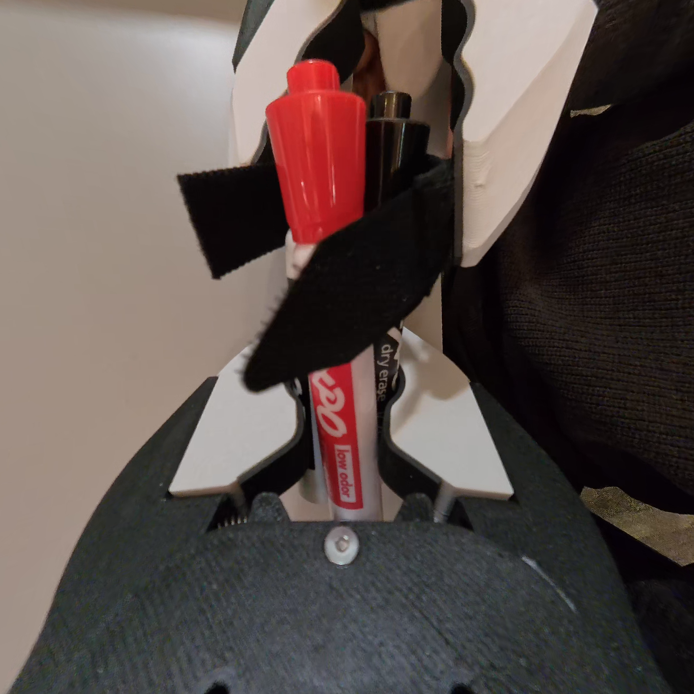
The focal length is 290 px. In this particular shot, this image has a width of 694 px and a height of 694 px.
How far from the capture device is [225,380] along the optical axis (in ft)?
0.302

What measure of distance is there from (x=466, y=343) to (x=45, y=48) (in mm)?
367

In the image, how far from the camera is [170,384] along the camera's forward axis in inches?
7.23

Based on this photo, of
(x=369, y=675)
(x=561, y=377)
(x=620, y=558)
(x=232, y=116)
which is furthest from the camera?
(x=620, y=558)

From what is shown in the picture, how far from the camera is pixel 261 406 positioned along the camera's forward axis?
8.3 cm

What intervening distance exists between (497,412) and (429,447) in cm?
2.5

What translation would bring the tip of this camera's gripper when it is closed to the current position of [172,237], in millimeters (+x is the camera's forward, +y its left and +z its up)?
(40, 109, 60)

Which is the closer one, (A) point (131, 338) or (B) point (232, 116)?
(B) point (232, 116)

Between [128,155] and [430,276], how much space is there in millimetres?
219

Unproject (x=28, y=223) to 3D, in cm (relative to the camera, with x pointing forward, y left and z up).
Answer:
(16.8, 18.4, 7.1)

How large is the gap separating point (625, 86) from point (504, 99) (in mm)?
253

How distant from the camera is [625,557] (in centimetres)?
26.7

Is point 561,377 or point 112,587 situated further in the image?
point 561,377

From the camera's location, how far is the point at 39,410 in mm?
168

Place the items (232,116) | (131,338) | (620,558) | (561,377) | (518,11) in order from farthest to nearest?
(620,558) → (561,377) → (131,338) → (232,116) → (518,11)

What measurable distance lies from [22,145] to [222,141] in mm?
110

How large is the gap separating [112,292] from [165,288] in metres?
0.029

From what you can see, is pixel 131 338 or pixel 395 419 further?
pixel 131 338

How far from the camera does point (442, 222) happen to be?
0.197 ft

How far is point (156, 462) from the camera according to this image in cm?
6.8

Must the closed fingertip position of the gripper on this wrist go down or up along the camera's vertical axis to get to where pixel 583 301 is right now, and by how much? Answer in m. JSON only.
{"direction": "up", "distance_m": 0.026}

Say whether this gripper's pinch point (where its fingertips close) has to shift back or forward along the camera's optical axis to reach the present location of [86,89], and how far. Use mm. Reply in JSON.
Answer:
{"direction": "forward", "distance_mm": 30}

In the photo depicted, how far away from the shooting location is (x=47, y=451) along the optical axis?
0.169 m

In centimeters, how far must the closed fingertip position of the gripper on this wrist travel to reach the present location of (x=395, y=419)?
7.3

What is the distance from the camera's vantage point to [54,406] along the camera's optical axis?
0.558ft

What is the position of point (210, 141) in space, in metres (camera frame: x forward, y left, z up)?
(0.190, 0.089, 0.134)

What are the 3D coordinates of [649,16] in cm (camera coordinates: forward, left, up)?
(17.0, -17.7, 19.4)
